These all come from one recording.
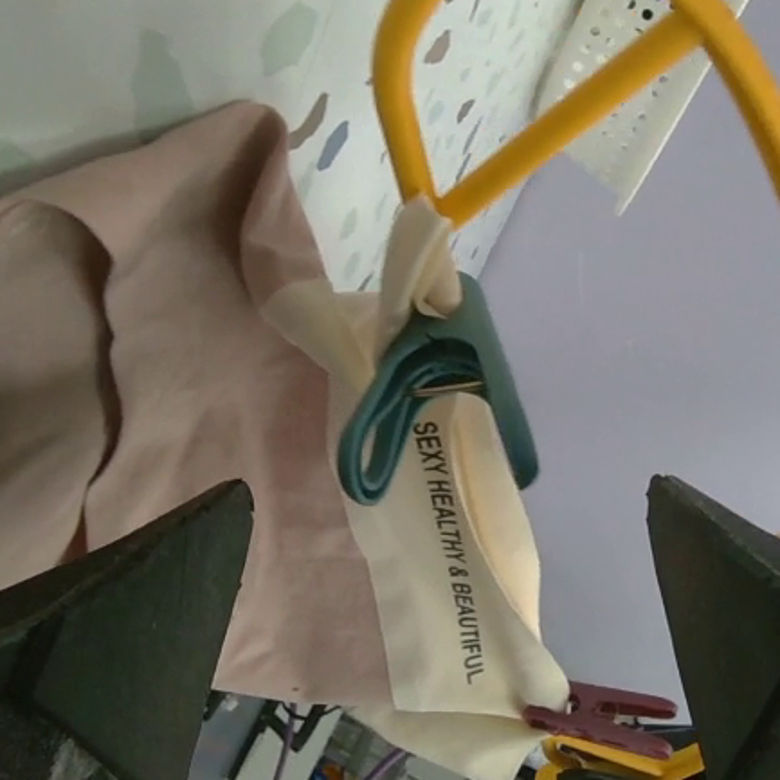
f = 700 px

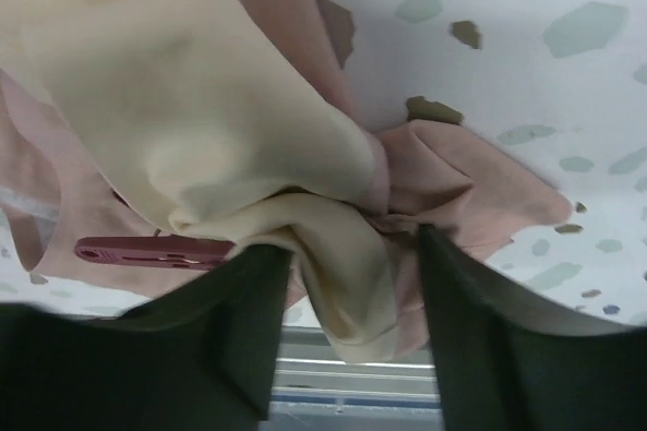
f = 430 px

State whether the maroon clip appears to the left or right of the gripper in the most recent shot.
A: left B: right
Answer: A
